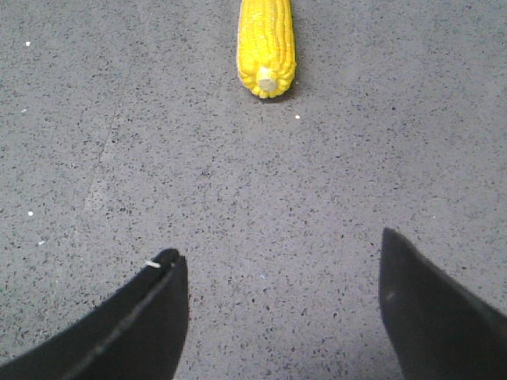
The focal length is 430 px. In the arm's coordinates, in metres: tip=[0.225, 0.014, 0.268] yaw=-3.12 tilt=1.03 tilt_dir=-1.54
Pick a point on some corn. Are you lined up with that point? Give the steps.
Corn: pixel (266, 37)
Spot straight below the gripper: below the image
Offset right in the image ≈ -0.016 m
Offset up in the image ≈ 0.250 m
Image right, in the arm's axes = (cos(yaw), sin(yaw)) = (cos(-3.12), sin(-3.12)) = (-1.000, -0.022)
Image up, in the arm's axes = (-sin(yaw), cos(yaw)) = (0.022, -1.000)
Move = offset right × image right + offset up × image up = -0.016 × (-1.000, -0.022) + 0.250 × (0.022, -1.000) = (0.021, -0.250) m
Target = tip + move = (0.225, 0.014) + (0.021, -0.250) = (0.246, -0.236) m
Length of the move = √(0.021² + (-0.250)²) = 0.251 m
Lined up (within 0.02 m)? 0.251 ≥ 0.02, so no
